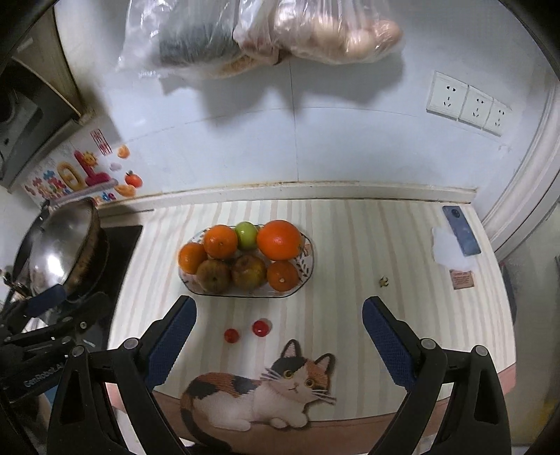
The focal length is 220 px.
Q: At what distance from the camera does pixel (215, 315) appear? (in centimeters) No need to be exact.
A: It's 39 centimeters away.
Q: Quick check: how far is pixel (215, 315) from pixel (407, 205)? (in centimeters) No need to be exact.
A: ~52 centimeters
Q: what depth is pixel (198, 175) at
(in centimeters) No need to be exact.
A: 49 centimeters or so.
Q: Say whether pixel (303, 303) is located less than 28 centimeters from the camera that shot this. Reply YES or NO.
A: NO
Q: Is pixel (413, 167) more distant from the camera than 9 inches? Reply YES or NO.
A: YES
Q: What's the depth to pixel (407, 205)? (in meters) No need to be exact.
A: Close to 0.49 meters.
